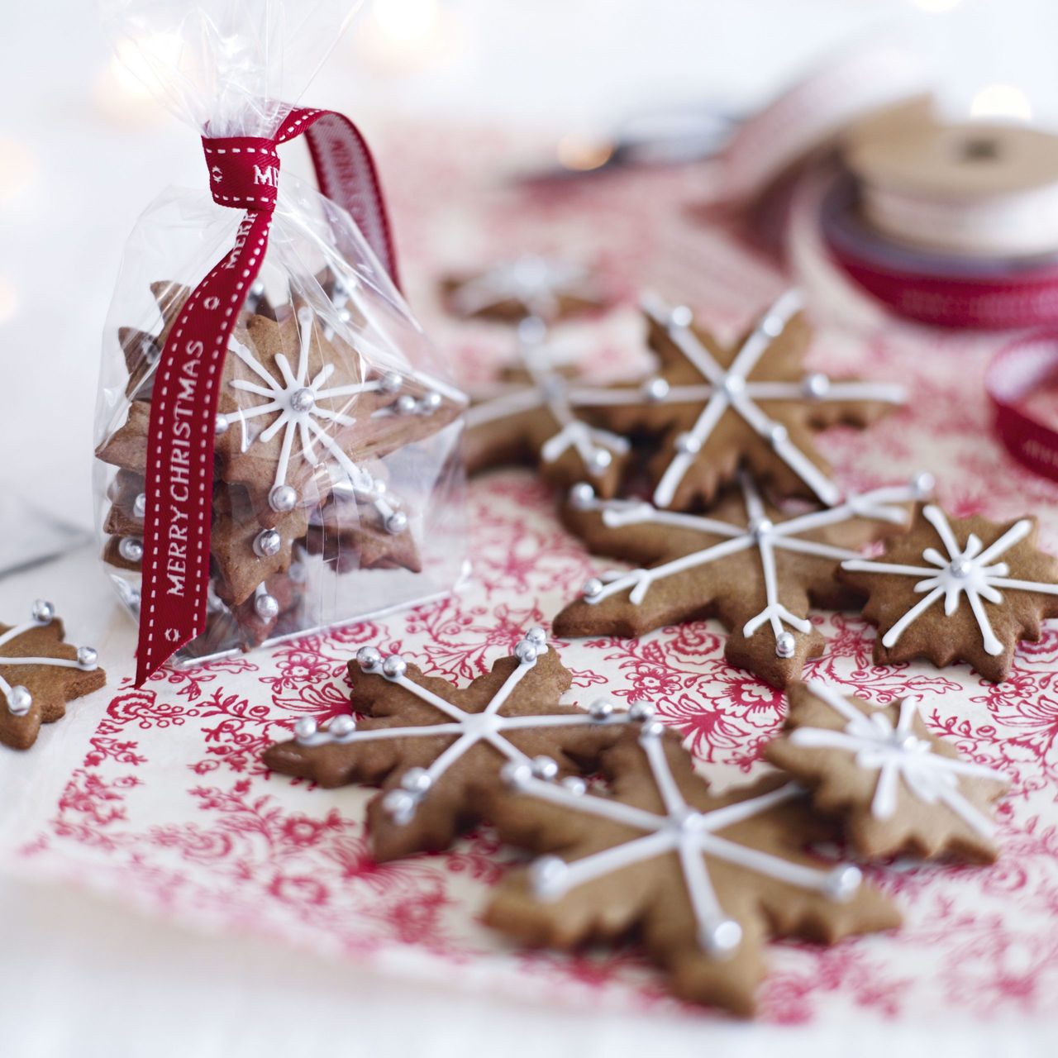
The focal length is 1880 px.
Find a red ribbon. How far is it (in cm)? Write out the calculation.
Position in the image: (207, 363)
Endpoints: (135, 684), (309, 113)
Size in the image = sqrt((309 - 135)^2 + (684 - 113)^2) = 597 px
True size ≈ 12.4 cm
Distance = focal length * true size / size in the image = 1880 * 12.4 / 597 = 39.0 cm
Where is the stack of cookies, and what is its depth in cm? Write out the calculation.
Position in the image: (283, 457)
Endpoints: (192, 650), (354, 302)
Size in the image = sqrt((354 - 192)^2 + (650 - 302)^2) = 384 px
True size ≈ 8.2 cm
Distance = focal length * true size / size in the image = 1880 * 8.2 / 384 = 40.1 cm
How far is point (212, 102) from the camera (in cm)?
39.5
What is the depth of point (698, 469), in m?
0.455
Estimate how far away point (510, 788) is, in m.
0.362
